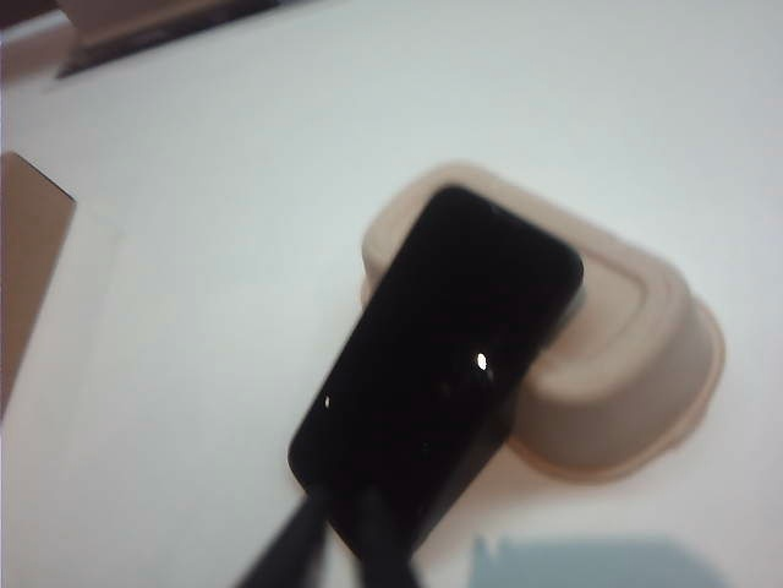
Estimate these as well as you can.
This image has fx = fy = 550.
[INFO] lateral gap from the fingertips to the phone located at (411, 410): right by 1.2 cm
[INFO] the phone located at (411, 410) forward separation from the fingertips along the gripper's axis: 11.5 cm
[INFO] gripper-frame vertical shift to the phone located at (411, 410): down by 8.6 cm
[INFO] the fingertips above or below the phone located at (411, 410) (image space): below
